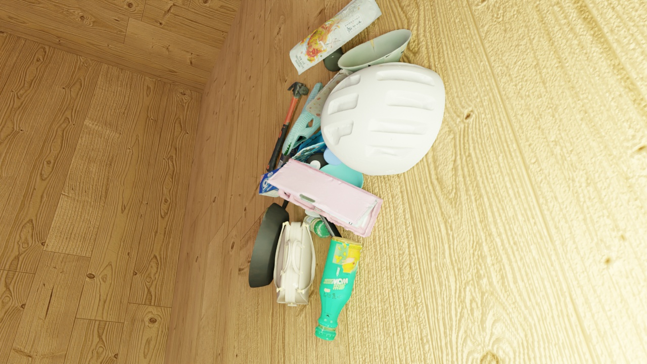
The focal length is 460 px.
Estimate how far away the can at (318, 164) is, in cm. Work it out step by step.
Endpoints: (321, 152), (307, 214)
Real span ≈ 15.6 cm
Apparent span = √((321 − 307)² + (214 − 152)²) = 64 px
Depth = focal length × real span ÷ apparent span = 460 × 15.6 ÷ 64 = 112.1 cm
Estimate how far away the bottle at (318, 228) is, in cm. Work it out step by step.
Endpoints: (308, 215), (325, 237)
Real span ≈ 7.0 cm
Apparent span = √((325 − 308)² + (237 − 215)²) = 28 px
Depth = focal length × real span ÷ apparent span = 460 × 7.0 ÷ 28 = 115.0 cm
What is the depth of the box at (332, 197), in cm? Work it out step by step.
Endpoints: (272, 174), (374, 224)
Real span ≈ 23.6 cm
Apparent span = √((374 − 272)² + (224 − 174)²) = 114 px
Depth = focal length × real span ÷ apparent span = 460 × 23.6 ÷ 114 = 95.2 cm
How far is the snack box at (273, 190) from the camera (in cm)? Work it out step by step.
Endpoints: (259, 194), (315, 165)
Real span ≈ 15.9 cm
Apparent span = √((315 − 259)² + (194 − 165)²) = 63 px
Depth = focal length × real span ÷ apparent span = 460 × 15.9 ÷ 63 = 116.1 cm
